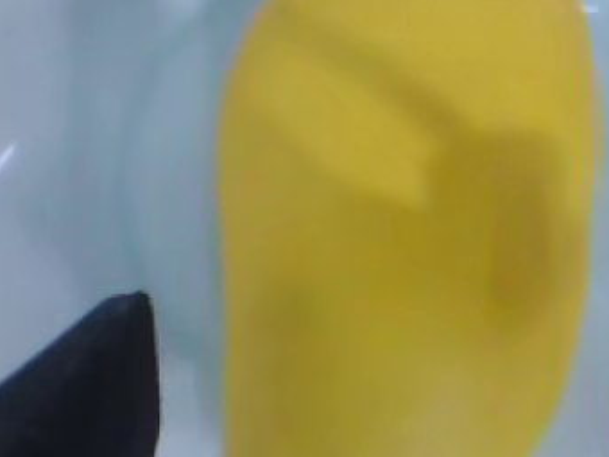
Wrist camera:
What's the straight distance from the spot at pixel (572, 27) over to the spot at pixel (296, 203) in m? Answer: 0.058
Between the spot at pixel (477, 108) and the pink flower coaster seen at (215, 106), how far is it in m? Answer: pink flower coaster not visible
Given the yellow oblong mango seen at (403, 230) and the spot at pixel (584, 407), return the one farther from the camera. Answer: spot at pixel (584, 407)
